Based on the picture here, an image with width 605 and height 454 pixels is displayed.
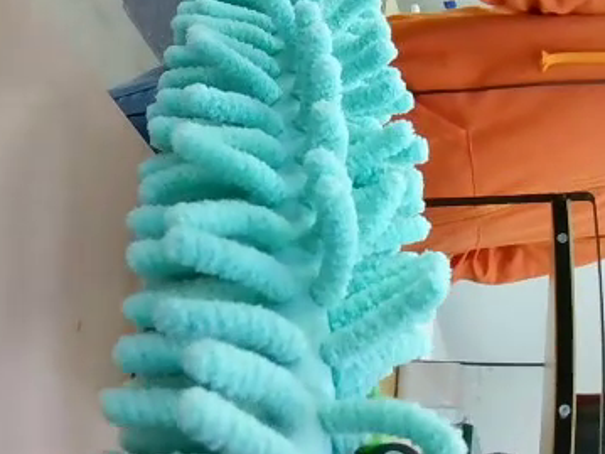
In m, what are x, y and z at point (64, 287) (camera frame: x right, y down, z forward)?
(-0.174, 0.044, 0.421)

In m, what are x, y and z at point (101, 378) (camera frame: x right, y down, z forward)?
(-0.158, 0.119, 0.451)

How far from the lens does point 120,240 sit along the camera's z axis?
1.602 feet

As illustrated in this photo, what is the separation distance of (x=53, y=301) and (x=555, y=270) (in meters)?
0.361

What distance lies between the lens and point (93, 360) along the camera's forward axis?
1.459ft

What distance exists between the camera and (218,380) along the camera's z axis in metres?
0.088

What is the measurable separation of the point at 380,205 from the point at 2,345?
32.5 centimetres

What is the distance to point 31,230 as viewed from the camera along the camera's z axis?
0.392m

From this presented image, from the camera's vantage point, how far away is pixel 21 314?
37.7cm

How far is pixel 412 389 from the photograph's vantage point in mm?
658

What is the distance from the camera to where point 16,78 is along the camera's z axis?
38.2 cm

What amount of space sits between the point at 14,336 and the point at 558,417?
0.360 m

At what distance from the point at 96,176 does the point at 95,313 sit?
4.26 inches

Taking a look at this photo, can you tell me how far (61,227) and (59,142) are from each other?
0.063 metres

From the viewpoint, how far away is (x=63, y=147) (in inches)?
16.86

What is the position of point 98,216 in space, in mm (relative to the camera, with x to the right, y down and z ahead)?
(-162, -9, 464)

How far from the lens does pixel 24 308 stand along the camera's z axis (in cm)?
38.1
